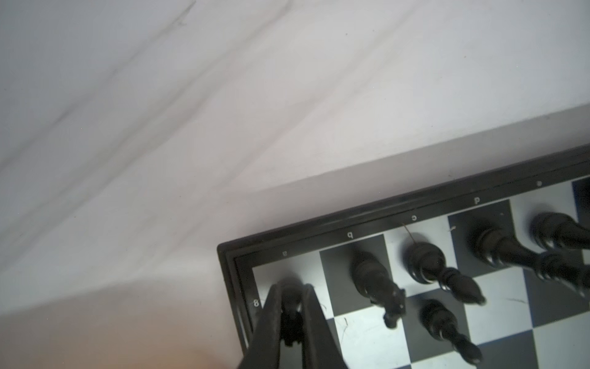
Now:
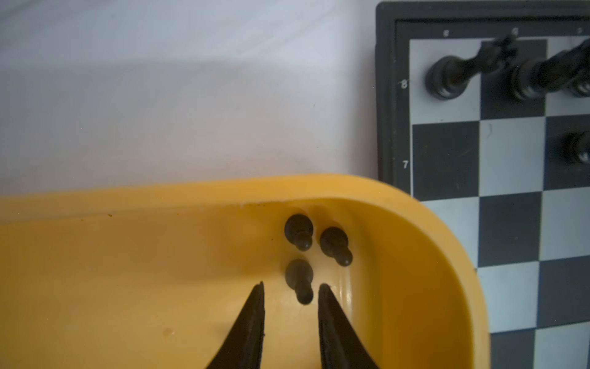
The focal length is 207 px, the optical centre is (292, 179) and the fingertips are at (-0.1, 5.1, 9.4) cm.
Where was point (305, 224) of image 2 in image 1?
out of view
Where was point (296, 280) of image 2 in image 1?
out of view
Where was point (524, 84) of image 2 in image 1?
[362, 283]
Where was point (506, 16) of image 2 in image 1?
[337, 227]
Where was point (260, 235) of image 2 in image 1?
out of view
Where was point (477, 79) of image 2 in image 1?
[324, 284]
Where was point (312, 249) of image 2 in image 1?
out of view
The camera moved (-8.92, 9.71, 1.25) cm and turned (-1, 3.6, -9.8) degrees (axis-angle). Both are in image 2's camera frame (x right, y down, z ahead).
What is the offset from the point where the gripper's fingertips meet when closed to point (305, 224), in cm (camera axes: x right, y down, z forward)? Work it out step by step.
In image 1: out of view, so can't triangulate
Estimated depth ≈ 10.9 cm
Right of the camera ≈ 0.7 cm
Down from the camera ≈ 2.2 cm
From the fingertips = (right, down, depth) - fingertips = (0.7, 2.2, 10.9) - (-0.1, 5.1, 9.4) = (0.8, -2.9, 1.5) cm
Would closing now pinch that exact spot? no
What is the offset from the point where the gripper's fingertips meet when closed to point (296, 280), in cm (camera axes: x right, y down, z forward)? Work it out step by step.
In image 1: out of view, so can't triangulate
Estimated depth ≈ 10.9 cm
Right of the camera ≈ 0.2 cm
Down from the camera ≈ 5.0 cm
From the fingertips = (right, down, depth) - fingertips = (0.2, 5.0, 10.9) - (-0.1, 5.1, 9.4) = (0.3, -0.1, 1.5) cm
Would closing now pinch that exact spot? maybe
